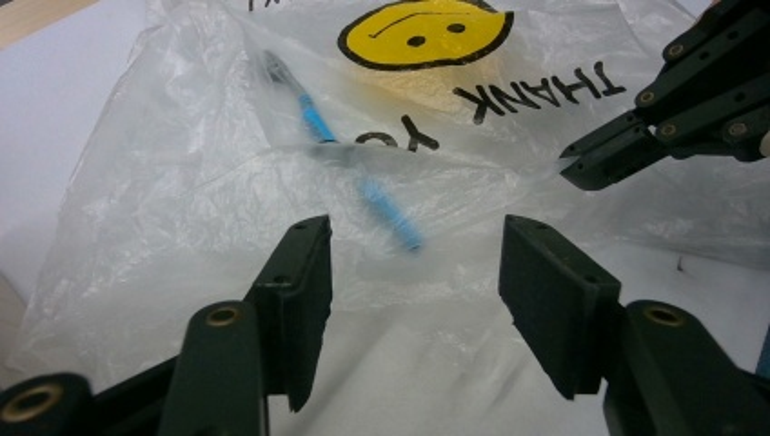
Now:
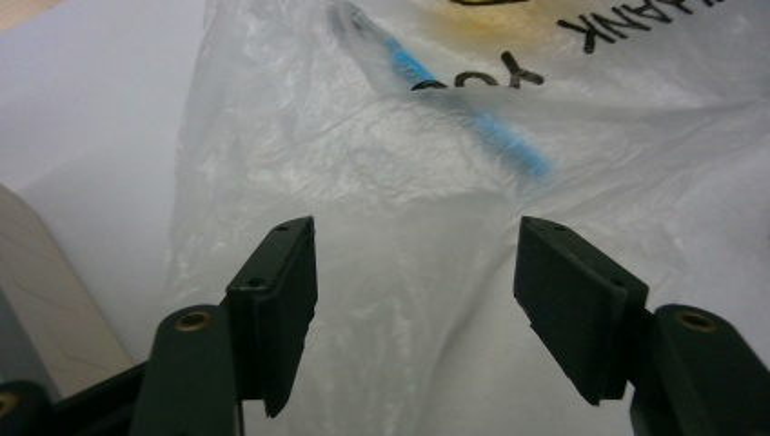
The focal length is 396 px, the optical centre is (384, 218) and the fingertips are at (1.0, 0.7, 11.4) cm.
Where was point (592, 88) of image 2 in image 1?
[480, 156]
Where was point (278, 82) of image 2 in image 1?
[192, 127]
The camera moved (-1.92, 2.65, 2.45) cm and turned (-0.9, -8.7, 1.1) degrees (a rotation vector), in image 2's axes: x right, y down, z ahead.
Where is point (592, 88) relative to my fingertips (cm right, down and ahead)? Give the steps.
Same point in image 1: (480, 156)
Lens distortion: small
Without the rotation = (480, 156) rotated by (0.9, 8.7, -1.1) degrees = (546, 144)
Disparity in y = 144 - 88 = 56 px
Pixels from centre = 144 - 218 = -74 px
Depth = (focal length · move down - pixels from centre · move ahead) / disparity = (396 · 2.65 - (-74) · 2.45) / 56 = (1049.4 - (-181.3)) / 56 = 1230.7 / 56 = 22.0 cm
Right of the camera ≈ 11.7 cm
Down from the camera ≈ -7.3 cm
From the fingertips = (right, down, depth) - fingertips = (11.7, -7.3, 22.0) - (1.0, 0.7, 11.4) = (10.7, -8.0, 10.6) cm
Would the fingertips close on that exact spot? no
